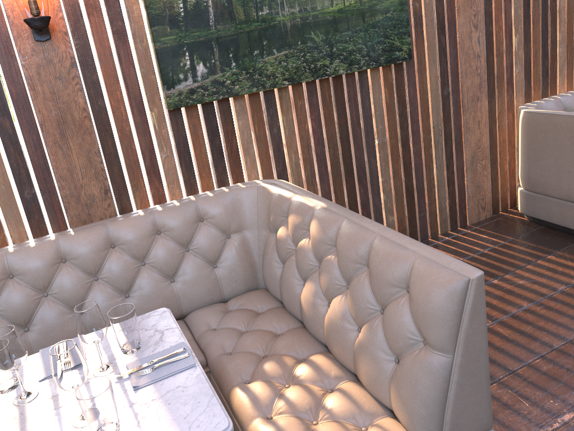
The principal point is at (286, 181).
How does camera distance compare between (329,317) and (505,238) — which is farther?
(505,238)

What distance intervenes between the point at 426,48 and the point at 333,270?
1991 mm

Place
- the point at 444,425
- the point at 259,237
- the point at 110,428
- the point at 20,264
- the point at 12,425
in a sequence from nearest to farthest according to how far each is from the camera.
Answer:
the point at 110,428 < the point at 12,425 < the point at 444,425 < the point at 20,264 < the point at 259,237

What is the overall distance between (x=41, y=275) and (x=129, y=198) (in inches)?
23.3

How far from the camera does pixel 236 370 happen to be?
2127 mm

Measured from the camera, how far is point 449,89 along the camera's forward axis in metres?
3.55

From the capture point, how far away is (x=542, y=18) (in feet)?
12.5

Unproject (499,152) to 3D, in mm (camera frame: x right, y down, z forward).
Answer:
(1666, -228, 3894)

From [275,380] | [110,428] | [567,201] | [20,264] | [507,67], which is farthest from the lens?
[507,67]

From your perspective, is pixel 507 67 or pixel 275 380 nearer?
pixel 275 380

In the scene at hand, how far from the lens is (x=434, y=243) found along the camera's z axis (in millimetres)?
3684

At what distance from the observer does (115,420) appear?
4.39 ft

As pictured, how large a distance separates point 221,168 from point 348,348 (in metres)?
1.37

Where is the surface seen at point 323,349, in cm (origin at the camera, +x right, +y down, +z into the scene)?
(16, 76, 223)

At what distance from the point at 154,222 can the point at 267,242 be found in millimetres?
617

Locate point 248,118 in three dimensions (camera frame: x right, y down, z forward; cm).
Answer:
(-23, -38, 295)

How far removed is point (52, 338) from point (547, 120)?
3308 mm

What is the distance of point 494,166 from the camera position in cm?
390

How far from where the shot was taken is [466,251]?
11.5 ft

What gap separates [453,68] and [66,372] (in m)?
3.12

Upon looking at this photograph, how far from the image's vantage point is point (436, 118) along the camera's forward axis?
3.56m

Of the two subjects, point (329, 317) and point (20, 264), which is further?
point (20, 264)

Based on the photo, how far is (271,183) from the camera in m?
2.82
